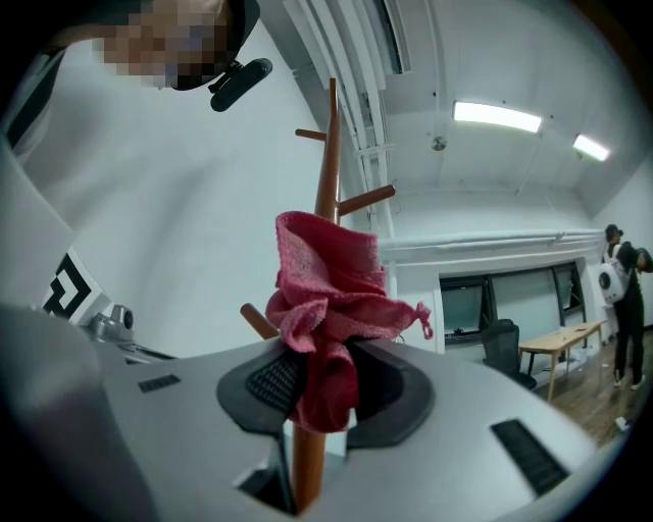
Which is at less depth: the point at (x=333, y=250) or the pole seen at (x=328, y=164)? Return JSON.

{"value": "point at (x=333, y=250)"}

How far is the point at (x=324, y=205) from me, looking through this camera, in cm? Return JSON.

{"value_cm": 16.5}

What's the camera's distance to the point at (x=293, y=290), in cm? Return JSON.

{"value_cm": 8.4}

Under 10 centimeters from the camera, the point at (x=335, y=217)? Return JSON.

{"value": false}

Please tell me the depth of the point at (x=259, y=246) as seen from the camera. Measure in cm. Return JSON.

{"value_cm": 48.8}

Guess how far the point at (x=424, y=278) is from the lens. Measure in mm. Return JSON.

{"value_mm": 1724}

